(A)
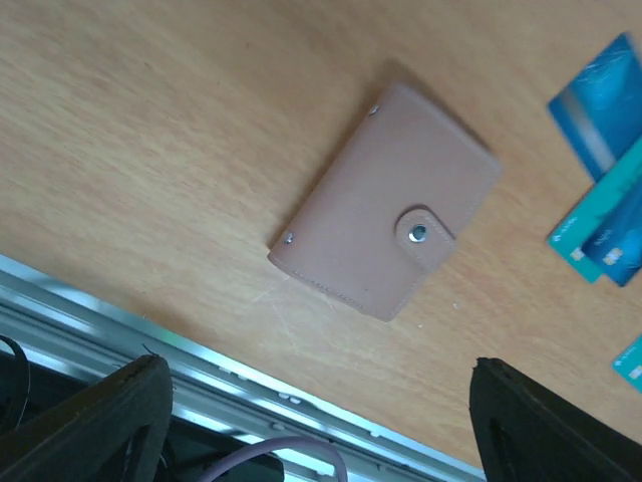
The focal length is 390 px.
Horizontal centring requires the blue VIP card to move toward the left.
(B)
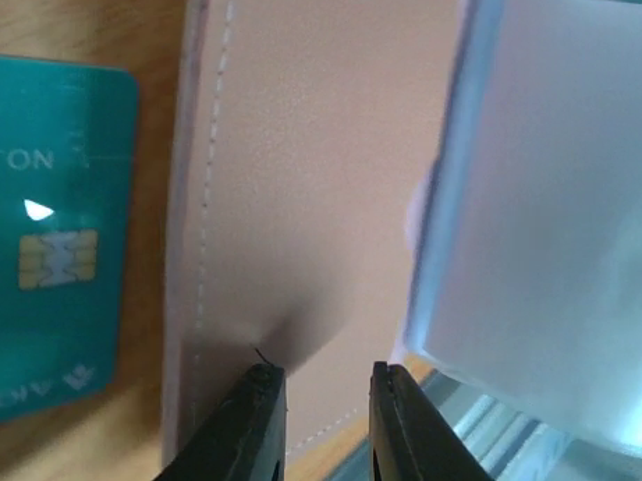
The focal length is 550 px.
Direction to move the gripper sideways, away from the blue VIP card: right.
